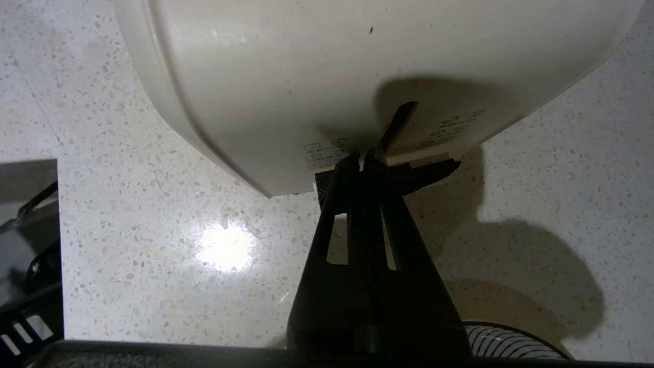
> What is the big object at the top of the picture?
A smooth, cream-white object with rounded sides
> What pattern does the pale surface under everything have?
Small speckles, like terrazzo or stone
> how far away is the point at (498, 304) from the camera in this shot
Measure in cm. Roughly is fine. Format: JSON
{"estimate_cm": 22}
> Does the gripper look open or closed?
The gripper looks closed or nearly closed, with its fingers close together at the tips.
